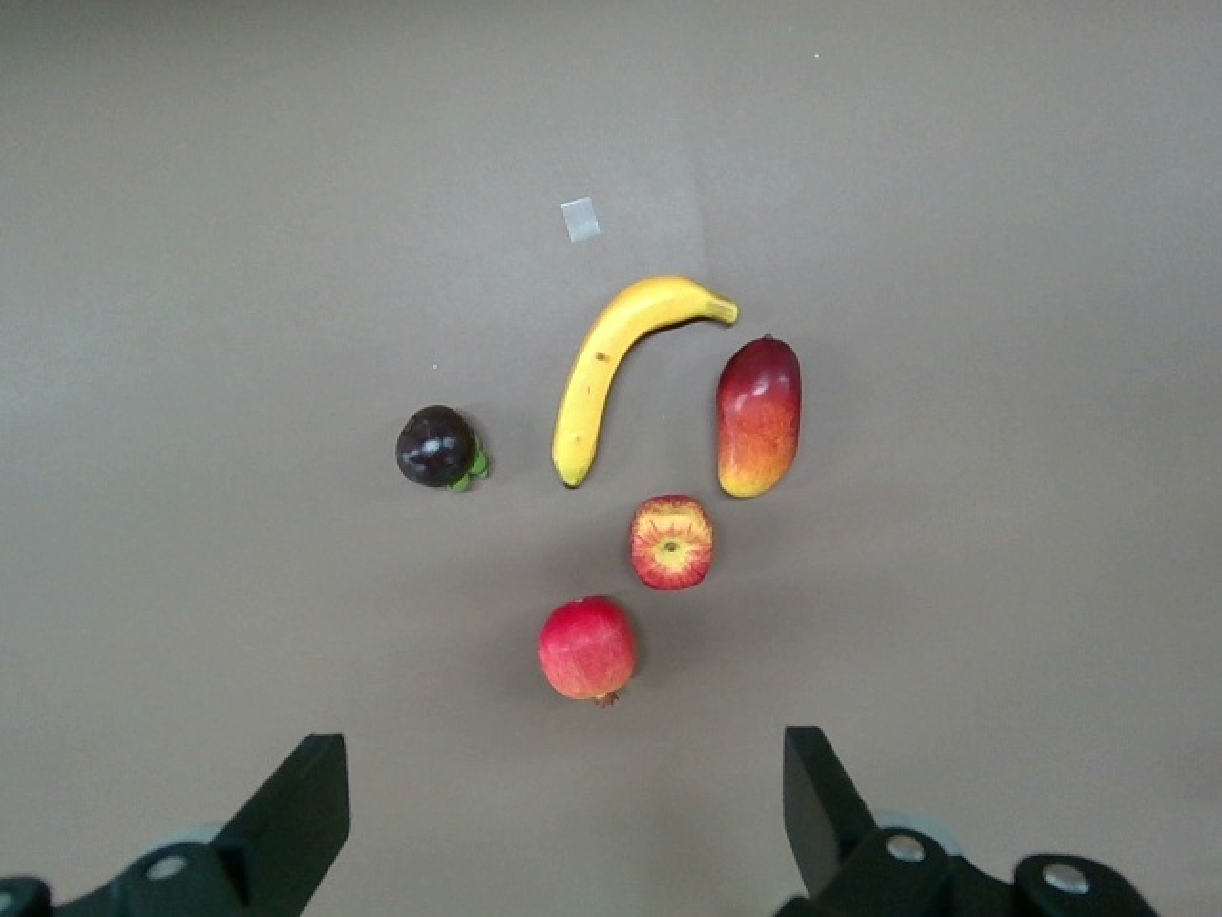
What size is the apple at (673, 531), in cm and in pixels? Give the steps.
Physical size ~ 7.0 cm
Endpoints: (673, 495), (673, 589)
Apparent size = 589 - 495 = 94 px
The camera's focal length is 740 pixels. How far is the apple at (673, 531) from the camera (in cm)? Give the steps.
Distance = focal length * physical size / apparent size = 740 * 7.0 / 94 = 55.1 cm
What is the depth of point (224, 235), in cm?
58.1
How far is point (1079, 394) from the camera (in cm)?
58.8
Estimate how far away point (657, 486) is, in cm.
60.5
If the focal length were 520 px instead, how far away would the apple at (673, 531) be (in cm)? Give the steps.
Distance = focal length * physical size / apparent size = 520 * 7.0 / 94 = 38.7 cm
